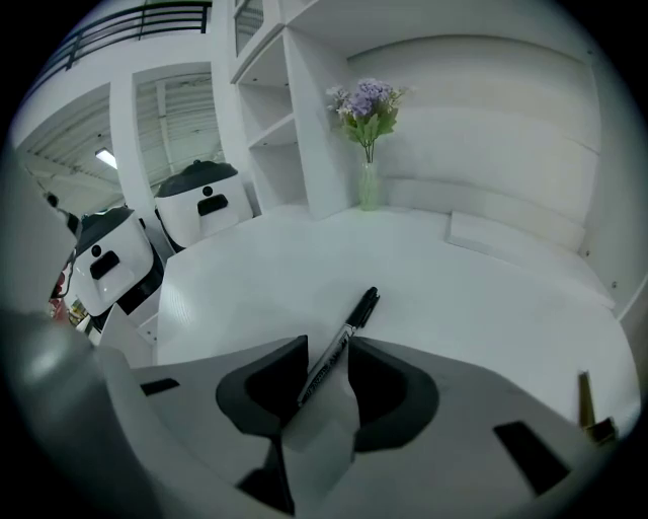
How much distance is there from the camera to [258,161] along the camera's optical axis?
455 mm

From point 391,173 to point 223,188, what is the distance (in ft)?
2.80

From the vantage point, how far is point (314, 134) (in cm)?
29.2

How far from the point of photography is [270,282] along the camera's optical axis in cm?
19.8

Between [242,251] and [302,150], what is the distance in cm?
25.8

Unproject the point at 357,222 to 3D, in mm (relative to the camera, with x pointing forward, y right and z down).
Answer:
(347, 77, -99)

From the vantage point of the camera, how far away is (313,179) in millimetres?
338

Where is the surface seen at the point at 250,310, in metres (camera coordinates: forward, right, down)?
(0.158, -0.085, 0.052)

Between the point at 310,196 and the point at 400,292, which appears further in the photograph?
the point at 310,196

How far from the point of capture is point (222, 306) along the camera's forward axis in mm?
167

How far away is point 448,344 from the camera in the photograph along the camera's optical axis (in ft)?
0.32

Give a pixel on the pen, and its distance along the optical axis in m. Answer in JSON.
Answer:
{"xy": [349, 327], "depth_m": 0.123}

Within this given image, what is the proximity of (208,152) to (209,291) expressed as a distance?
5263mm

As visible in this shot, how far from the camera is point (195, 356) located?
0.357 ft

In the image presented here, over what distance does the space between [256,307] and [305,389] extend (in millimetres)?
104

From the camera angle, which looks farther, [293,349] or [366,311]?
[366,311]

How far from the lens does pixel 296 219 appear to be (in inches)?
16.78

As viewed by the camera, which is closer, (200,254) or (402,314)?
(402,314)
